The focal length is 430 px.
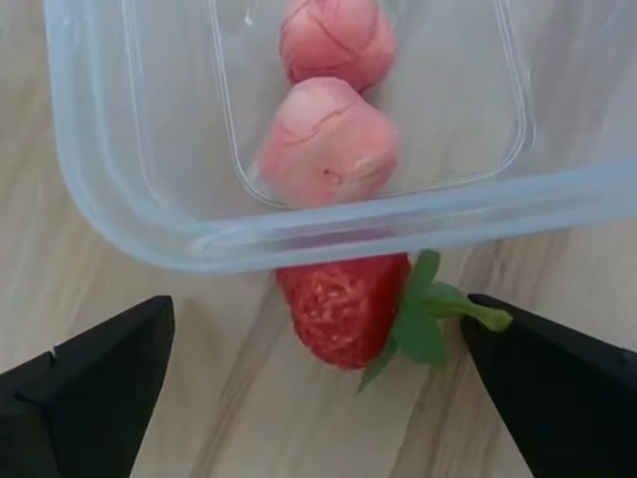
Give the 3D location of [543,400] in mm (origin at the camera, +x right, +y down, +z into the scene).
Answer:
(41, 30, 82)

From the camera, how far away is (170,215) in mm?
117

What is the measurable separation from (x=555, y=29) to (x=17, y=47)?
161mm

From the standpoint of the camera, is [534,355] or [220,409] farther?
[220,409]

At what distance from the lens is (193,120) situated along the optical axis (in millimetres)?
123

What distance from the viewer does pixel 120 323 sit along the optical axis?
0.085m

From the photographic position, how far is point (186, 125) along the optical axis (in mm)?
123

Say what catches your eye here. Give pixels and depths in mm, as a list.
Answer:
- strawberry (349, 308): 89 mm
- tupperware (142, 218): 118 mm

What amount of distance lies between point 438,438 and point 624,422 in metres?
0.051

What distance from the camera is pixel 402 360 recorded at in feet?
0.367

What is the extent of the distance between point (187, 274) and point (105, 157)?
0.043 meters

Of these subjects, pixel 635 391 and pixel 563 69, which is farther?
pixel 563 69

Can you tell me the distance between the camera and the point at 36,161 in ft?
0.398

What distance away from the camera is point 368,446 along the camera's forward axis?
0.108m

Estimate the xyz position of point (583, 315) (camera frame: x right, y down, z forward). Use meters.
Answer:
(0.067, 0.019, 0.114)

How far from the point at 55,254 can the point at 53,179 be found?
0.073 ft

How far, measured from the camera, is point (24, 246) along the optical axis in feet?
0.384
